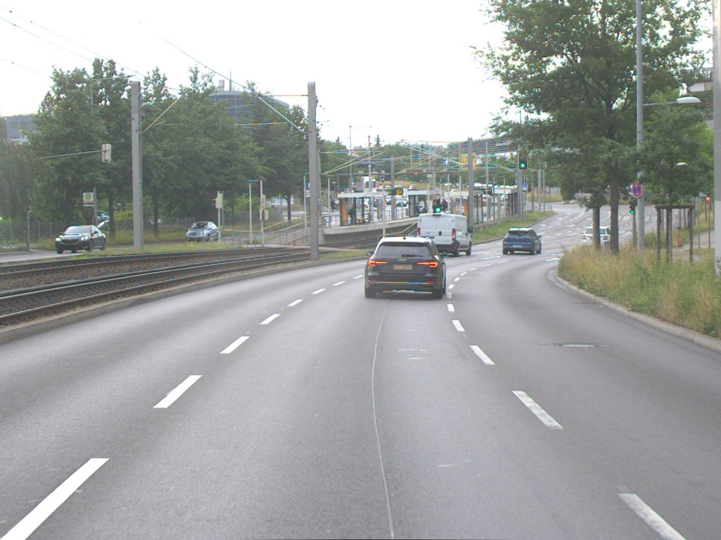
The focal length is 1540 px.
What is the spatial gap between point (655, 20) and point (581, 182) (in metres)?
16.7

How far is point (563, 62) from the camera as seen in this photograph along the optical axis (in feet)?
166

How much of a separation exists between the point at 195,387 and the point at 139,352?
418cm

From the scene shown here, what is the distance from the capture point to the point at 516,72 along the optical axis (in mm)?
47682

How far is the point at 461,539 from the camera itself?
25.8 feet

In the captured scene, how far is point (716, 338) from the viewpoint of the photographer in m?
21.4

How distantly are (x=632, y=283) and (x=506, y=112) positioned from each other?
15.7 metres

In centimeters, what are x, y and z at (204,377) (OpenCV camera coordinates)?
(-162, 111, 1602)

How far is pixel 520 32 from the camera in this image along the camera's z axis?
46.4 m

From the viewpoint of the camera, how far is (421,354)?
19.1m

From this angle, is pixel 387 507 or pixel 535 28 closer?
pixel 387 507

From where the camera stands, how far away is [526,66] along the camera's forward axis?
46.2 metres

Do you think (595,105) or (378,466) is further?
(595,105)

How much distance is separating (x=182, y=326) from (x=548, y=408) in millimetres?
10773

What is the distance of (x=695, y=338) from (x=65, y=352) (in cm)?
950

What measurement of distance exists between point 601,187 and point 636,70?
60.4 ft

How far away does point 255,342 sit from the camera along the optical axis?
21.1 m

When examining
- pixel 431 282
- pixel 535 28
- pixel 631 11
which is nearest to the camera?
pixel 431 282

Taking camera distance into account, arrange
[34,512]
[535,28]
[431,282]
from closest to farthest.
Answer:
[34,512]
[431,282]
[535,28]

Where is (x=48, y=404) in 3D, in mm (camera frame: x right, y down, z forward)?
(-2744, 1180, 13596)

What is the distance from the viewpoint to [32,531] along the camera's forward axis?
7.93 metres

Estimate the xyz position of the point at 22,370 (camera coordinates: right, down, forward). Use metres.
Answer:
(-3.61, 1.07, 16.51)
